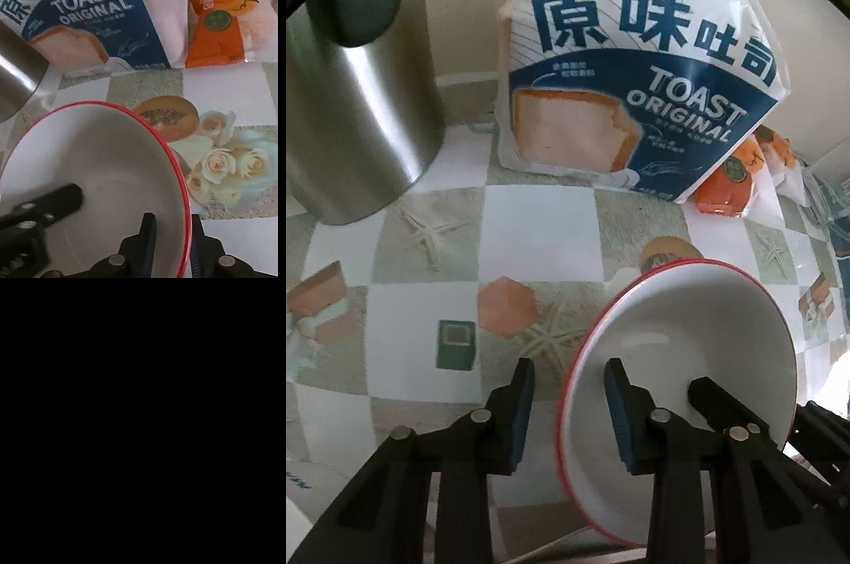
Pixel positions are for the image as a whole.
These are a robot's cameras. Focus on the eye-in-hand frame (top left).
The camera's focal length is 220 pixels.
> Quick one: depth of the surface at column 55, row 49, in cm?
Approximately 16.1 cm.
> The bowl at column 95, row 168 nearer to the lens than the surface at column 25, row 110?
yes
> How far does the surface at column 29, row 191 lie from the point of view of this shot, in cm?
Depth: 12.4 cm.
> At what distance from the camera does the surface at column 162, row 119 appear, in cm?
I'd say 15.7 cm.
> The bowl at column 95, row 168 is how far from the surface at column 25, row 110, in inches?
Around 5.8 in.
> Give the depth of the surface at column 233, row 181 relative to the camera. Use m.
I'd estimate 0.123 m.
